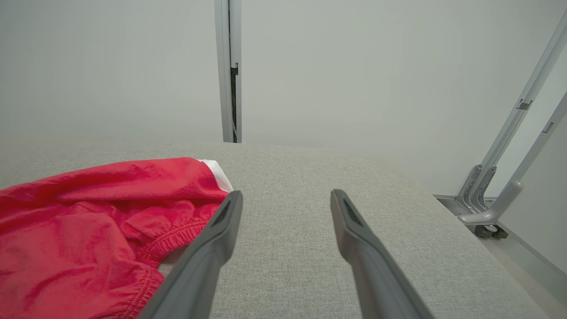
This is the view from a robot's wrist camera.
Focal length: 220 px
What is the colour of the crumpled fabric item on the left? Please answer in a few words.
Bright red
depth of the spot at pixel (386, 65)
60.7 cm
Estimate the true distance between the spot at pixel (485, 112) and the spot at pixel (252, 159).
80.8 cm
Estimate, in the real 3D scene, the distance from the spot at pixel (227, 128) to the spot at (97, 221).
47.1 cm
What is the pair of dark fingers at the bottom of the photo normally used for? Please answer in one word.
Grasping
Farther one, the spot at pixel (485, 112) or the spot at (97, 221)?
the spot at pixel (485, 112)
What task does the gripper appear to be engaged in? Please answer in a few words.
Handling a piece of fabric
